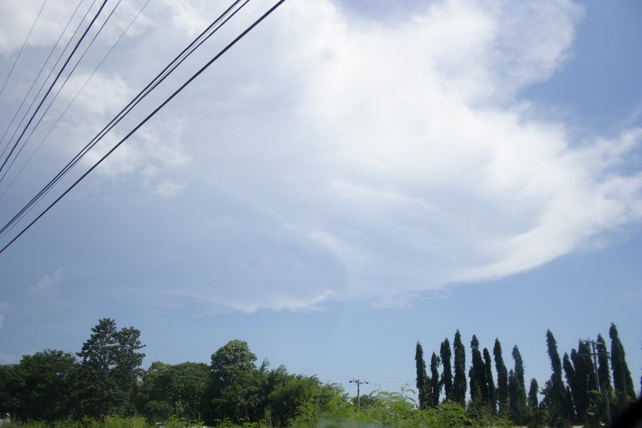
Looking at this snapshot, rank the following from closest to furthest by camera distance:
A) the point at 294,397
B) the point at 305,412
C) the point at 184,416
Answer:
1. the point at 305,412
2. the point at 184,416
3. the point at 294,397

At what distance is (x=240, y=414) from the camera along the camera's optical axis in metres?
46.0

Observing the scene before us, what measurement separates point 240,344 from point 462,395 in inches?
1065

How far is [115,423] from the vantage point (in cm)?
1678

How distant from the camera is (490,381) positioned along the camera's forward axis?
52844 millimetres

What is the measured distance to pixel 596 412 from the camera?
1339 centimetres

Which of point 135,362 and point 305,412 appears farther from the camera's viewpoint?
point 135,362

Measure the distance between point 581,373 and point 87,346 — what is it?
180 feet

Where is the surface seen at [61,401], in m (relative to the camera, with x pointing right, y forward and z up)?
(-29.72, 52.31, -21.55)

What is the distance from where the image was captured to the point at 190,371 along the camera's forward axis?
5809cm

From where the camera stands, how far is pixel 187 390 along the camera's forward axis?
55656 mm

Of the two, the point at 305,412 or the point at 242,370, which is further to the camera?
the point at 242,370

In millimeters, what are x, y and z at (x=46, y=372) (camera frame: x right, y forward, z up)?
(-31101, 51750, -17997)

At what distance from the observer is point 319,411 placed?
11.5m

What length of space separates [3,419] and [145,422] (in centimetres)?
3522

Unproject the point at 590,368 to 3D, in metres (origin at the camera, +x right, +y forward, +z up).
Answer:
(28.10, 47.62, -16.12)

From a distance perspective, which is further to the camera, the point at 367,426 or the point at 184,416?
the point at 184,416

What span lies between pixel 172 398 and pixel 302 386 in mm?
24749

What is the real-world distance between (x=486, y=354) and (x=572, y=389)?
30.2 feet

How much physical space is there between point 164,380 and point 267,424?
4862 cm

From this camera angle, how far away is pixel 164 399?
2165 inches

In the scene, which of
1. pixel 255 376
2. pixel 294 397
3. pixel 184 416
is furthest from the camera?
pixel 255 376

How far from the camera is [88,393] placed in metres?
51.9
